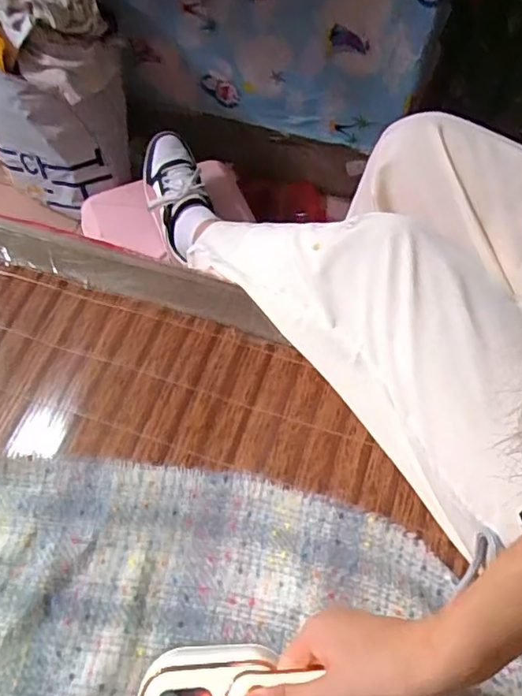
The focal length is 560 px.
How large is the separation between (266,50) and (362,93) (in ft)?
0.623

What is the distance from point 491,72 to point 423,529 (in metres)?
0.754

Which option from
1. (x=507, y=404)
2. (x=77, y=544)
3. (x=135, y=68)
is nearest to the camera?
(x=507, y=404)

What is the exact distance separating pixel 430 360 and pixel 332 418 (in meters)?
0.122

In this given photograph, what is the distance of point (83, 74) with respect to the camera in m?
0.975

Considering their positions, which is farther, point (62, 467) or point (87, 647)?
point (62, 467)

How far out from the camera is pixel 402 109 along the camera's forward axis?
98.0 cm

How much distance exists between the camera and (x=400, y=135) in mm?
568

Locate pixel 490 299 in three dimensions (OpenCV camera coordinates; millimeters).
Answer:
(197, -41, 488)

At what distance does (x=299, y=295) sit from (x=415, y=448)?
0.638 ft

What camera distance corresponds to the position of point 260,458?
0.528m

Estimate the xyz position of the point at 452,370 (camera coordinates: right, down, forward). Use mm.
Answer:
(152, 18, 448)

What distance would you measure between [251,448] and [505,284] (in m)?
0.273

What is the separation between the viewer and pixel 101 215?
41.23 inches

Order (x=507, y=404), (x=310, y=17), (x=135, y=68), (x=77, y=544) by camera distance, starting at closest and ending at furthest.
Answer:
(x=507, y=404) → (x=77, y=544) → (x=310, y=17) → (x=135, y=68)

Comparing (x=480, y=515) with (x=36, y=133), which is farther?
(x=36, y=133)

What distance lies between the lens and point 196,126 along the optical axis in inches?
45.77

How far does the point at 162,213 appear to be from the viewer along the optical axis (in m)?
0.872

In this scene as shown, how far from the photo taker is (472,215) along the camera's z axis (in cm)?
52.8

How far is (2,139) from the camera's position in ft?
3.493

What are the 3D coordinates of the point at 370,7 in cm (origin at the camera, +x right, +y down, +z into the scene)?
(17.3, -53.4, 89.8)

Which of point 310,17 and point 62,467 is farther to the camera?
point 310,17

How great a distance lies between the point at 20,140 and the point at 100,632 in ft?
2.987
